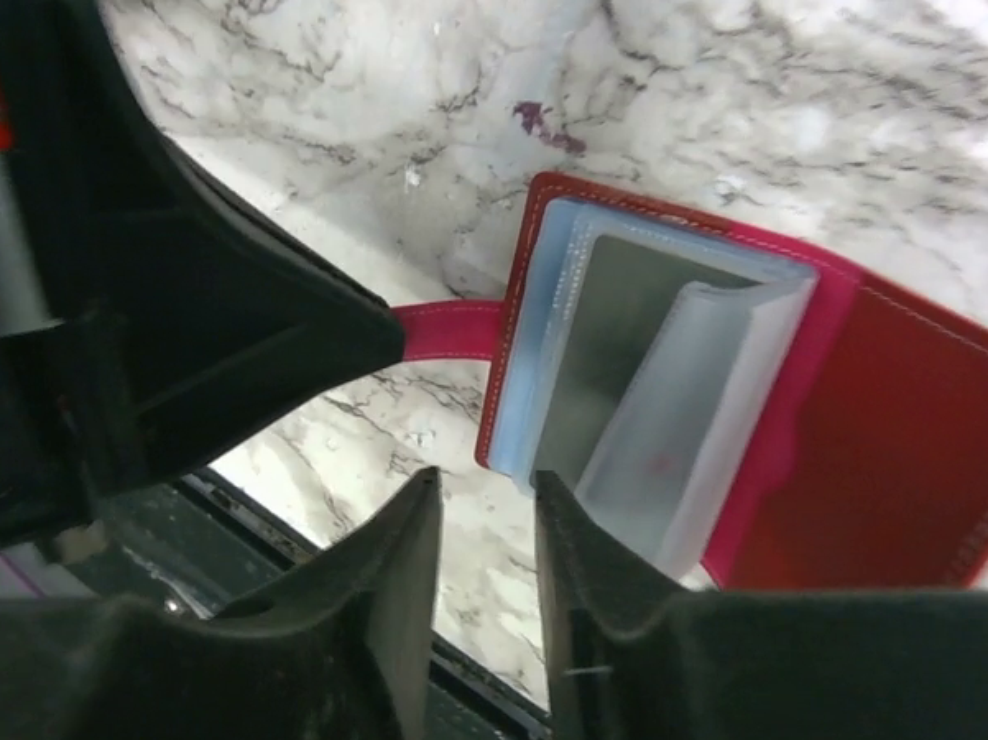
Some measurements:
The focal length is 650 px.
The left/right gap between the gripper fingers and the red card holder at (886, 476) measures 10 cm right.
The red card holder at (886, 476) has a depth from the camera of 16 cm.
